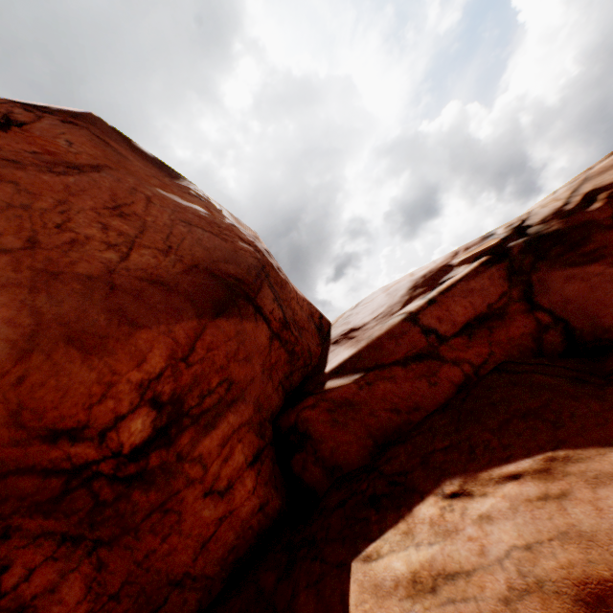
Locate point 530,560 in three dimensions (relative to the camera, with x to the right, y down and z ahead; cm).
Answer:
(249, 284, 342)

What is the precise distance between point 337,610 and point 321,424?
9.70 feet

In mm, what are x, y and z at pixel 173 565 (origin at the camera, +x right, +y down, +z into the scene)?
(-2230, 4355, 5152)

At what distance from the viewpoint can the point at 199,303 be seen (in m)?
6.16

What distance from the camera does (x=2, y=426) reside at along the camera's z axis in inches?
159

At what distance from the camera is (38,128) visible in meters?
7.14

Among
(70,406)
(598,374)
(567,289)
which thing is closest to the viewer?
(70,406)

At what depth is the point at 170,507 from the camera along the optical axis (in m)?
5.11

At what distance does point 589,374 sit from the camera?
5.61 metres

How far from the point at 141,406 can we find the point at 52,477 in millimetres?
1450

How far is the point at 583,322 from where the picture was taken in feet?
21.5

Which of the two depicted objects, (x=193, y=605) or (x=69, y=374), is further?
(x=193, y=605)

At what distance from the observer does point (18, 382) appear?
3996 mm

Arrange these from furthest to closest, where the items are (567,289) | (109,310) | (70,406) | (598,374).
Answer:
(567,289) > (598,374) > (109,310) > (70,406)

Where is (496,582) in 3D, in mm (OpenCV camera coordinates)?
(2089, 3036, 3367)

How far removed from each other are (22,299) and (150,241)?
2.47 meters

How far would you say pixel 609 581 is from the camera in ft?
9.92

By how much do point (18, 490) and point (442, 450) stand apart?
21.1 ft

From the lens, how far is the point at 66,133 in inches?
294

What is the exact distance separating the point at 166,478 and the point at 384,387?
4500mm

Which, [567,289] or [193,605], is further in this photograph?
[567,289]

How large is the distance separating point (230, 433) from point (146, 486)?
1.48m

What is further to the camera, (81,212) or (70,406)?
(81,212)
